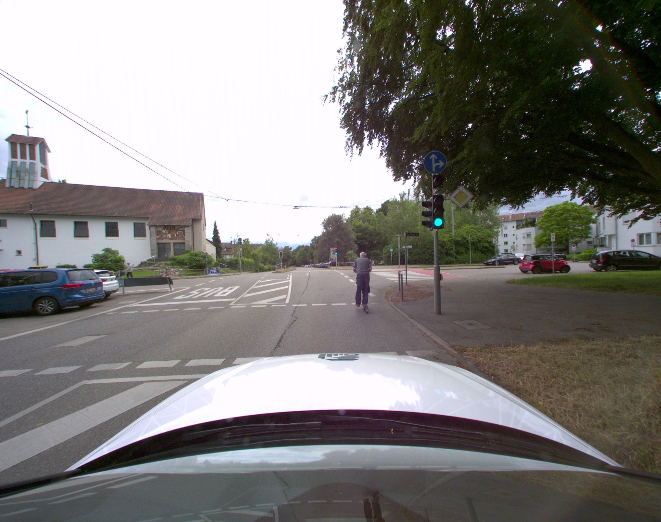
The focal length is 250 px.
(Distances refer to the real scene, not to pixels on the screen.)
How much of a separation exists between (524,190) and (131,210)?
155 feet

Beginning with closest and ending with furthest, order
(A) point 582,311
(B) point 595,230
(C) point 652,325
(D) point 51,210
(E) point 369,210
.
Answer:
(C) point 652,325 → (A) point 582,311 → (D) point 51,210 → (B) point 595,230 → (E) point 369,210

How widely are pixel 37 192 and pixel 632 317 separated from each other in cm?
5823

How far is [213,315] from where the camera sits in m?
7.09

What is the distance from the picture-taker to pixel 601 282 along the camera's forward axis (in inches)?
378

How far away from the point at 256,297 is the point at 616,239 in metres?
46.2

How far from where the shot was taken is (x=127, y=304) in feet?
33.3

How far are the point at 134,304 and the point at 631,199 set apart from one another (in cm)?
2151

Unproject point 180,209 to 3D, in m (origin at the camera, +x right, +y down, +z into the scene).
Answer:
(-25.30, -8.04, 40.47)

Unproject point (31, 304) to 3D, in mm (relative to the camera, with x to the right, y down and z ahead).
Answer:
(-10278, 1512, 8373)

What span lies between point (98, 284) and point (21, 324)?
2.67 m

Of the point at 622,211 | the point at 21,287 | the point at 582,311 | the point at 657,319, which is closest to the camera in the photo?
the point at 657,319

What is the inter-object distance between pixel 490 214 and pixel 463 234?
8.33 meters

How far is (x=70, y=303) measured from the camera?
8.69 m

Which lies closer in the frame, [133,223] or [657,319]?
[657,319]

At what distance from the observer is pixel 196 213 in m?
40.6

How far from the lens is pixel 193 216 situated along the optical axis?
39843 mm

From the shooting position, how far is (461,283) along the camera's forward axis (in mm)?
13205

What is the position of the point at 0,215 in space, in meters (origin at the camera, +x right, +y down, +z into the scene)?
(-42.27, -5.53, 31.27)

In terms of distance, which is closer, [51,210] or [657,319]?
[657,319]

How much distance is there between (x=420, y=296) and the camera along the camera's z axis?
959cm

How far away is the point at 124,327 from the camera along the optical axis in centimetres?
621

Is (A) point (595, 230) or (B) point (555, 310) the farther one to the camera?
(A) point (595, 230)
